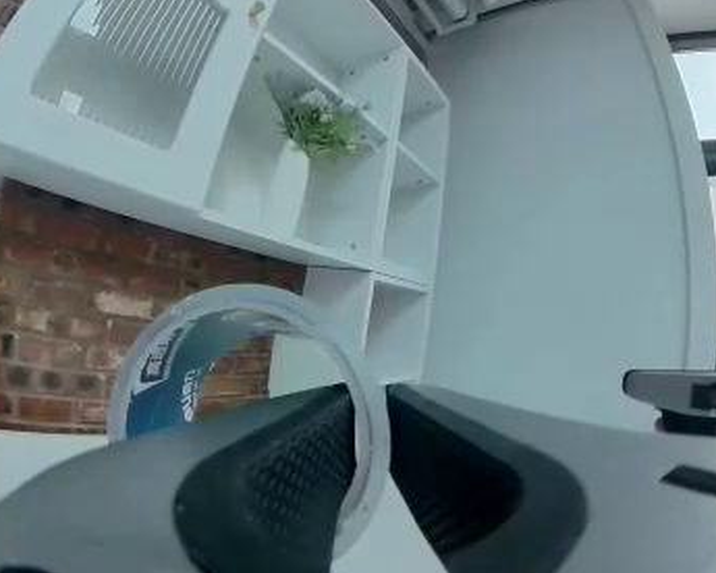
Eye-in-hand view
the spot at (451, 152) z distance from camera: 132 centimeters
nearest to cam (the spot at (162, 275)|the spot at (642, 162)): the spot at (162, 275)
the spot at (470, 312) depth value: 118 centimeters
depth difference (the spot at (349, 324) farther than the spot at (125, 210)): 25 centimeters
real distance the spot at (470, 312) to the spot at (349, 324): 64 centimeters
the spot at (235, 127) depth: 65 centimeters
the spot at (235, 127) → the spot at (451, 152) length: 102 centimeters
